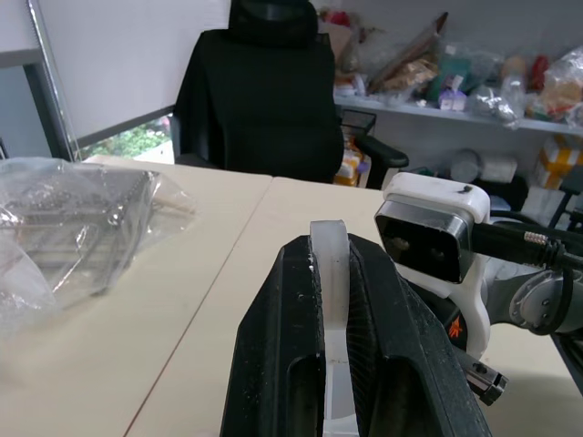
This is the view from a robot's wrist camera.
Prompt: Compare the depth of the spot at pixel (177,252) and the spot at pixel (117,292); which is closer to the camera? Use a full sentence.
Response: Comparing the spot at pixel (177,252) with the spot at pixel (117,292), the nearer to the camera is the spot at pixel (117,292).

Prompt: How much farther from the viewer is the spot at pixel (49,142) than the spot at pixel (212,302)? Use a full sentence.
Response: The camera's distance to the spot at pixel (49,142) is greater than its distance to the spot at pixel (212,302) by 19.9 in.

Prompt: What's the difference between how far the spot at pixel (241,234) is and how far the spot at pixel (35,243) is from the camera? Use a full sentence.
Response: The additional distance from the camera to the spot at pixel (241,234), beyond the spot at pixel (35,243), is 6.6 in.

